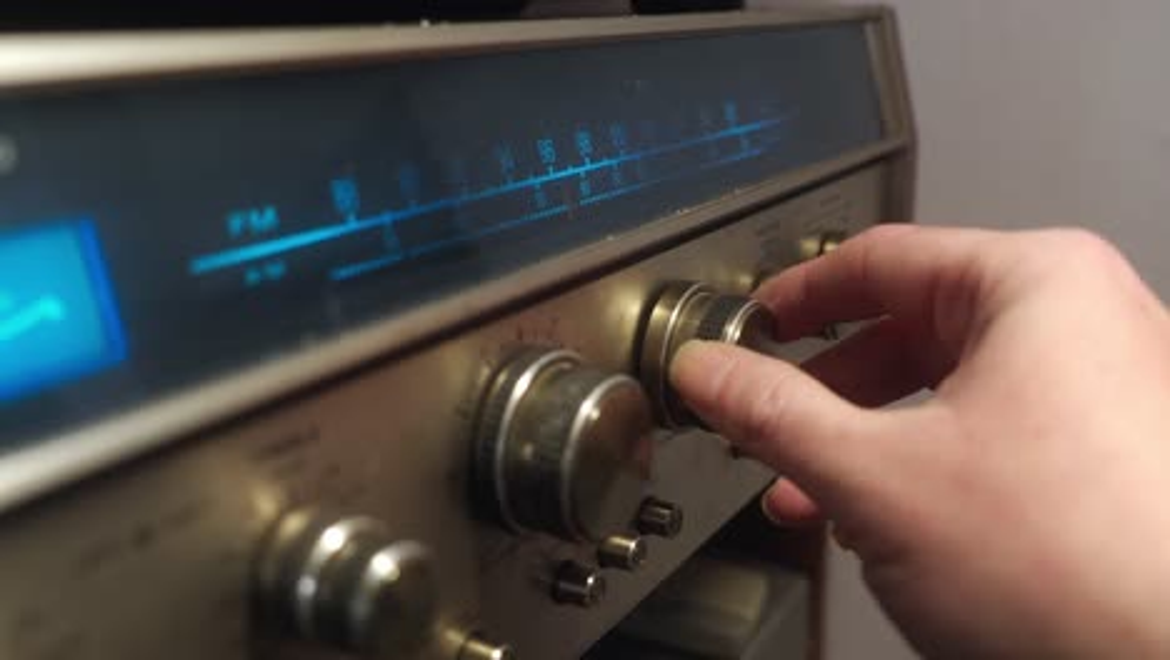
From this photo, how wide is the large tuning knob at 563,446 (inches)?

1.7

